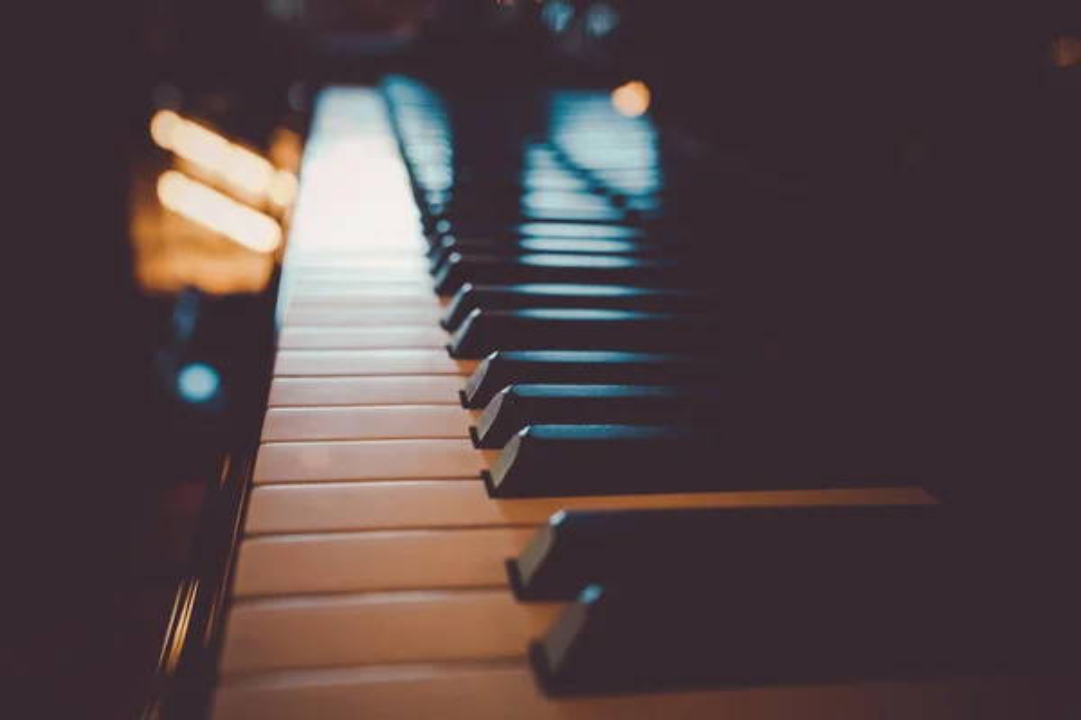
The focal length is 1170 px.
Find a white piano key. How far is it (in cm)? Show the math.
Pixel: (494, 513)
Edge pixels: (251, 508), (926, 497)
Apparent size = √((926 - 251)² + (508 - 497)²) = 675 px
True size ≈ 15.1 cm
Distance = focal length · true size / apparent size = 1170 · 15.1 / 675 = 26.2 cm
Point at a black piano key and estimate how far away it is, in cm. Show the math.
Pixel: (714, 542)
Edge pixels: (508, 560), (948, 521)
Apparent size = √((948 - 508)² + (560 - 521)²) = 442 px
True size ≈ 8.9 cm
Distance = focal length · true size / apparent size = 1170 · 8.9 / 442 = 23.6 cm
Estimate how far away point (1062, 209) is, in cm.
25.8
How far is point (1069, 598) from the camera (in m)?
0.240
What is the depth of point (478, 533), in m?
0.254
